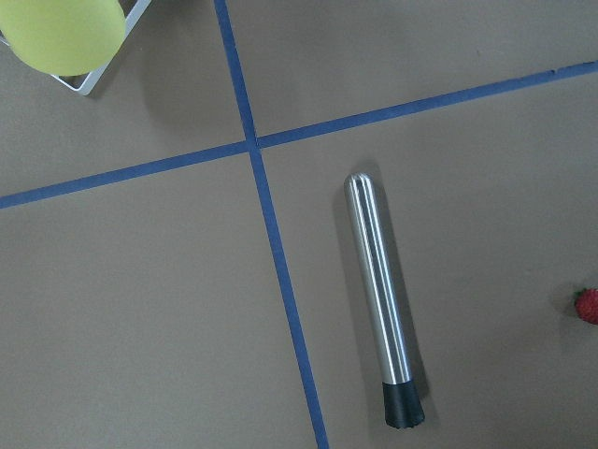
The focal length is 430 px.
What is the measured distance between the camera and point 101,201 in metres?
0.368

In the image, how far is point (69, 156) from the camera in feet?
1.205

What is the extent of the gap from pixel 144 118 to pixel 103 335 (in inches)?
7.38

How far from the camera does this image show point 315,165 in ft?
1.214

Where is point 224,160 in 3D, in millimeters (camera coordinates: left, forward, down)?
(64, 369, -57)

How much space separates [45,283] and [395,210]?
304 mm

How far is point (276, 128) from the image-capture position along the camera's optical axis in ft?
1.212

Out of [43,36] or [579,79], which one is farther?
[579,79]

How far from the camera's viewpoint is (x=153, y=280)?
0.369m

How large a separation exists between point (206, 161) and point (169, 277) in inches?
4.07

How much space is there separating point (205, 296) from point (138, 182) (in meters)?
0.111

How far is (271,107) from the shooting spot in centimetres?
36.9

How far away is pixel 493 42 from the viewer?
37.1 centimetres

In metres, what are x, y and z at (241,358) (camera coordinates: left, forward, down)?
(0.049, 0.371, 0.112)

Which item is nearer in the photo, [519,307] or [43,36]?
[43,36]

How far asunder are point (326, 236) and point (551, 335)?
212mm

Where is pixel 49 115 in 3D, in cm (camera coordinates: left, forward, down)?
(21.2, 36.7, -9.4)

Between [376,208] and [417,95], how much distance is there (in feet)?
0.340

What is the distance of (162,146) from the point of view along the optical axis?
14.50 inches

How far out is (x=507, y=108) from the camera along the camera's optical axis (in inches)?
14.62

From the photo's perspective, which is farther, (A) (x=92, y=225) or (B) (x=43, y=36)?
(A) (x=92, y=225)
